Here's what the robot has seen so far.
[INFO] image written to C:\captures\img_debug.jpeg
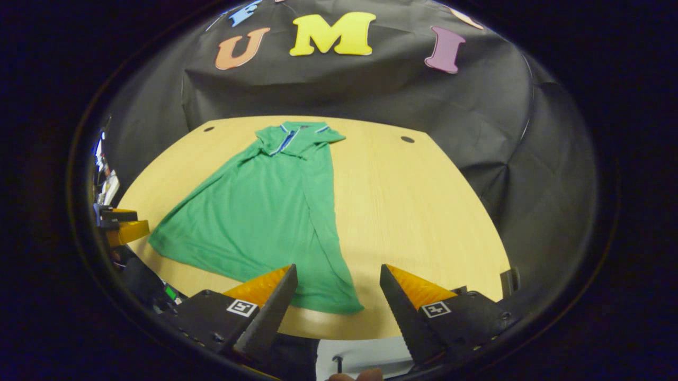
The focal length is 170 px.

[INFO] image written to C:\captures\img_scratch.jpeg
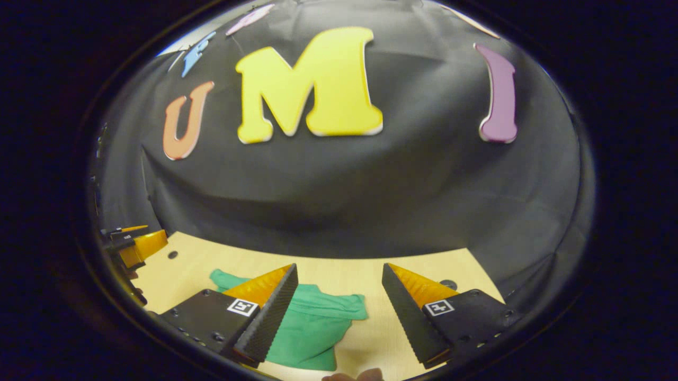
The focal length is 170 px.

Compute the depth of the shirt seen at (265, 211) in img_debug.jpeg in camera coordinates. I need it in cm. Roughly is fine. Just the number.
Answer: 26
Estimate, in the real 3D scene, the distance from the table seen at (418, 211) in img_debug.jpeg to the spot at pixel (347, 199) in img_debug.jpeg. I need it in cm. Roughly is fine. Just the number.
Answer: 14
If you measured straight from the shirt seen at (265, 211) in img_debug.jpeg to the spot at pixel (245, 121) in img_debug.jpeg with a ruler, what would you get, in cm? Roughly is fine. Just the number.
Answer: 60
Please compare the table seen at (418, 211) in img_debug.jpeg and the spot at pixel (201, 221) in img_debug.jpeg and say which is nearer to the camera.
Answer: spot at pixel (201, 221) in img_debug.jpeg
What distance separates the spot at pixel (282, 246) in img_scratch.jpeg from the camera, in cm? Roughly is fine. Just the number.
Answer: 49
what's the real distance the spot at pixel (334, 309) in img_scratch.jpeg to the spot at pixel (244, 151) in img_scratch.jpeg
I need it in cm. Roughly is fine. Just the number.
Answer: 45
